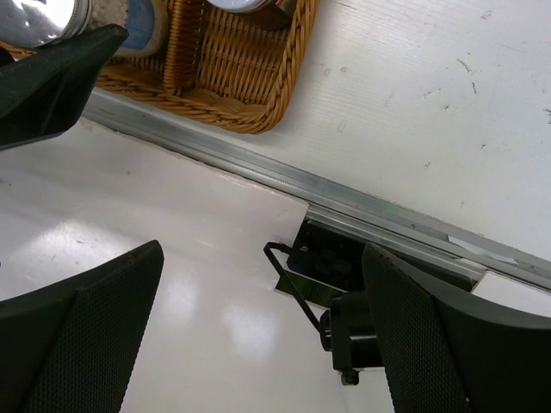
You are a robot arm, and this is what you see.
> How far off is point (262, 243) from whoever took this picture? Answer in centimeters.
40.7 cm
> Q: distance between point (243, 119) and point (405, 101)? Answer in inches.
6.0 in
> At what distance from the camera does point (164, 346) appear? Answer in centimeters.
53.1 cm
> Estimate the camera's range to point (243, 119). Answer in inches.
11.4 in
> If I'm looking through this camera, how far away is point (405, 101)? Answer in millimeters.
312 mm
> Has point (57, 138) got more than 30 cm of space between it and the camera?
yes
